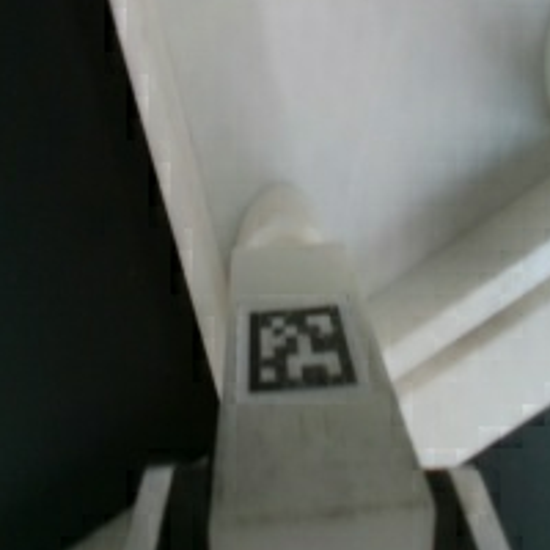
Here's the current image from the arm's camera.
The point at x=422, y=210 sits 6in from the camera.
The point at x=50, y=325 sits 6in from the camera.
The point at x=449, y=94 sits 6in from the camera.
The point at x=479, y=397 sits 5in from the camera.
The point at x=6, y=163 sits 6in from the camera.
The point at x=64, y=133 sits 6in from the camera.
